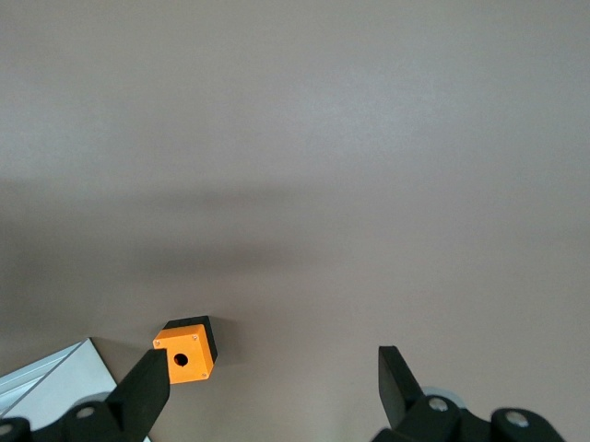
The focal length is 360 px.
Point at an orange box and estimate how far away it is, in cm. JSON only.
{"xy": [187, 341], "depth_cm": 53.8}
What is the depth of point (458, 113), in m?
0.519
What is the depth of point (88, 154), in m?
0.544
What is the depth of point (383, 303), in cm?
58.4
